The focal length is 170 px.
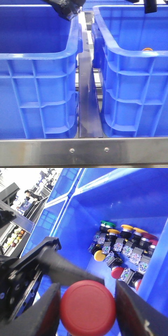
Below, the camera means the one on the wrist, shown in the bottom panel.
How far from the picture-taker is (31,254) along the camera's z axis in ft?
0.611

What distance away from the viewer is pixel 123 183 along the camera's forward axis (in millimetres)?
334

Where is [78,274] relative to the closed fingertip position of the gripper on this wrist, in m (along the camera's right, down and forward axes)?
(-0.009, -0.007, 0.053)

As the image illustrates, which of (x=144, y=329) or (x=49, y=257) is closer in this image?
(x=144, y=329)

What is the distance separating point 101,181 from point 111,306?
13.06 inches

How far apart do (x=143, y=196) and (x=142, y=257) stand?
12.7 centimetres

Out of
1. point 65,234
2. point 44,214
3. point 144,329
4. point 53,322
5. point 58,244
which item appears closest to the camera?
point 144,329

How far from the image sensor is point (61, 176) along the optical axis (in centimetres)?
96.7

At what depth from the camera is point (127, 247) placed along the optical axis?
399 millimetres

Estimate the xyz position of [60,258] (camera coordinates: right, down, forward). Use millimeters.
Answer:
(-25, 7, 181)

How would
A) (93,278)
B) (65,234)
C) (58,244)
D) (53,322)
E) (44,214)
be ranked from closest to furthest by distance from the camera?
(53,322), (93,278), (58,244), (65,234), (44,214)

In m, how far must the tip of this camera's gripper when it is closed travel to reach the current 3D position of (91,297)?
0.017

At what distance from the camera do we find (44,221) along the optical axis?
969 mm

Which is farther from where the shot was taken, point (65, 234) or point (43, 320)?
point (65, 234)

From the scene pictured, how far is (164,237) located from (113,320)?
0.351 ft

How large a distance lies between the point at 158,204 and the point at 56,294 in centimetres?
33.5

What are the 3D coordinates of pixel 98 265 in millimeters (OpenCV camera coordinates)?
(47, 44, 545)

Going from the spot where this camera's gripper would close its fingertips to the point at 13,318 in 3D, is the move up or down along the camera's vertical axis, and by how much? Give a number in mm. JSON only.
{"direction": "down", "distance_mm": 32}

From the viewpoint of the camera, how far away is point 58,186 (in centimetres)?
97.1

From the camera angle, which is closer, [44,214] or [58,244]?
[58,244]

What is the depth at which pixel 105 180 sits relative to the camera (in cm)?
36.0

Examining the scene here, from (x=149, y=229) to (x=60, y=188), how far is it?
70.6cm

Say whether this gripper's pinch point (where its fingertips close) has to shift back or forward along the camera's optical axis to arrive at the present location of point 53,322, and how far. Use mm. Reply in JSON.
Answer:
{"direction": "back", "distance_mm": 24}

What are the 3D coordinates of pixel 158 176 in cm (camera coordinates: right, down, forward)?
(12.1, -12.2, 27.6)

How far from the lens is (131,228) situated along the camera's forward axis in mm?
407

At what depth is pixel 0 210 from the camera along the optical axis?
177 mm

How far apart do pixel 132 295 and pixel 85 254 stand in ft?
1.701
